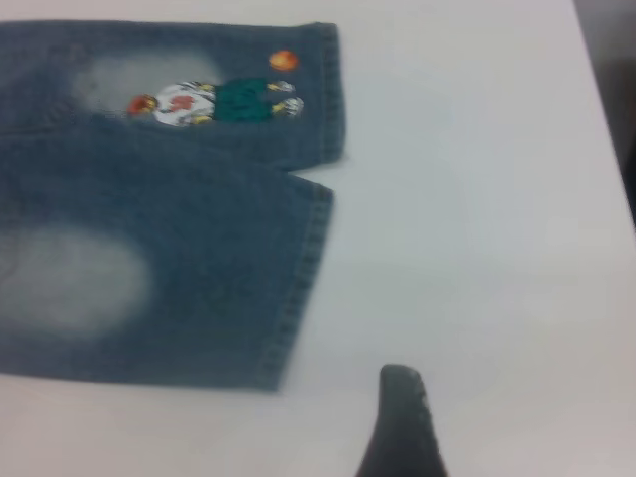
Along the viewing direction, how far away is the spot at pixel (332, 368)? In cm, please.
43.7cm
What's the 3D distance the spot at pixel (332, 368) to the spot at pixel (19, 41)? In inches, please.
20.0in
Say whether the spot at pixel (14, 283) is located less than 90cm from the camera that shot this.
yes
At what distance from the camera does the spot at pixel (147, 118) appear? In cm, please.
58.5cm
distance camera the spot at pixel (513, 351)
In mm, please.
439mm
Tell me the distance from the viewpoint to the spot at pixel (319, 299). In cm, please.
46.9cm
